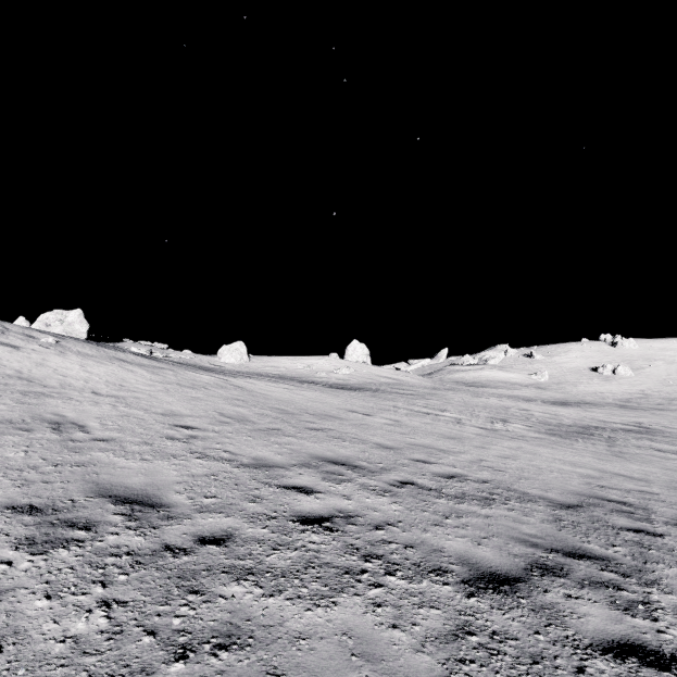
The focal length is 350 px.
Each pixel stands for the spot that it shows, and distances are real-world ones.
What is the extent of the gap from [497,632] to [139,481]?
468cm

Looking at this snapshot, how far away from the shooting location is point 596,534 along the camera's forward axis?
5.52 m

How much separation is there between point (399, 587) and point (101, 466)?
15.3 feet

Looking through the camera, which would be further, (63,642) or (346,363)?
(346,363)

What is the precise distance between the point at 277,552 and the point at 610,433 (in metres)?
24.5

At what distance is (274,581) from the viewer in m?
3.25

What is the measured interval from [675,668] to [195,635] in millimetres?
3765

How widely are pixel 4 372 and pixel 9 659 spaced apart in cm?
1120

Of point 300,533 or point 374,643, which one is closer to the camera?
point 374,643

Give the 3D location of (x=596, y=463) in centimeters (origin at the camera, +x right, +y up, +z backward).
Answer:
(888, -437, -1206)

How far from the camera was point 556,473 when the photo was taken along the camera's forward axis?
9730 millimetres

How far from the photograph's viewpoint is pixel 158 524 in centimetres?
394

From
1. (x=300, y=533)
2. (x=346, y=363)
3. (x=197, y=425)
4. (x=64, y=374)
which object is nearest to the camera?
(x=300, y=533)

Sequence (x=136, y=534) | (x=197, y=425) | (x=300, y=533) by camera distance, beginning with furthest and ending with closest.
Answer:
1. (x=197, y=425)
2. (x=300, y=533)
3. (x=136, y=534)

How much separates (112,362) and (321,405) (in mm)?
9152

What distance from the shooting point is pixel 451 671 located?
2482mm

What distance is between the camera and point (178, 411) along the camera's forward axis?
386 inches

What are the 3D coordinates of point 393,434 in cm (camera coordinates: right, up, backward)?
(186, -327, -1173)

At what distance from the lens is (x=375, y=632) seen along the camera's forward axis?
2.77 m

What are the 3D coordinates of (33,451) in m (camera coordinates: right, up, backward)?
(-4.84, -1.81, -5.48)

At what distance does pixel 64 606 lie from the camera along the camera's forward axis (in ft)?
8.52

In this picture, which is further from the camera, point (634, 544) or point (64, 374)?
point (64, 374)

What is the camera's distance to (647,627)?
10.8ft
